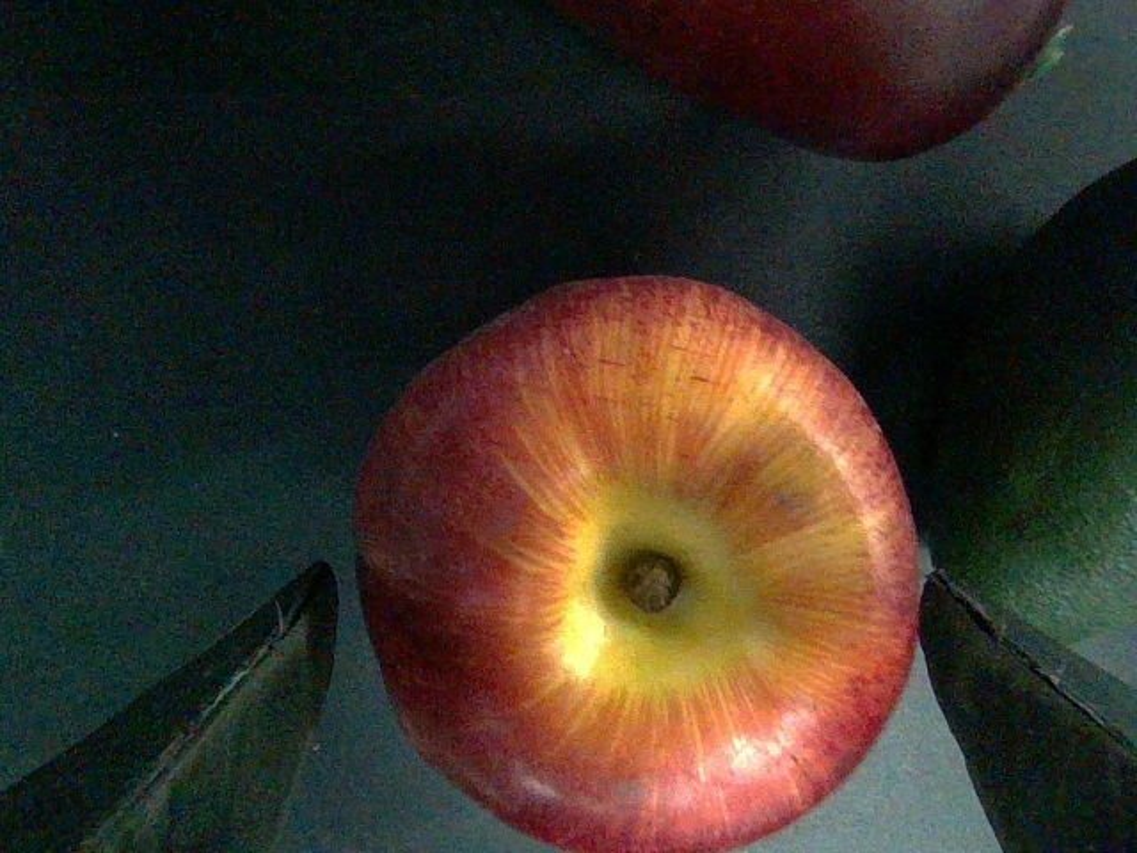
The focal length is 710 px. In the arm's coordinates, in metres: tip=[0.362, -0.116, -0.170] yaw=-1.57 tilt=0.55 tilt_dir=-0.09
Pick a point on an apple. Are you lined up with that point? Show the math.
Apple: pixel (533, 445)
Where the gripper would land: (624, 593)
Gap right in the picture ≈ -0.013 m
Gap up in the picture ≈ 0.021 m
Picture right, in the arm's axes = (cos(yaw), sin(yaw)) = (cos(-1.57), sin(-1.57)) = (0.001, -1.000)
Picture up, in the arm's axes = (-sin(yaw), cos(yaw)) = (1.000, 0.001)
Move = gap right * picture right + gap up * picture up = -0.013 * (0.001, -1.000) + 0.021 * (1.000, 0.001) = (0.021, 0.013) m
Goal = tip + move = (0.362, -0.116) + (0.021, 0.013) = (0.383, -0.103) m
Length of the move = sqrt(0.021^2 + 0.013^2) = 0.025 m
Lined up (within 0.02 m)? 0.025 >= 0.02, so no
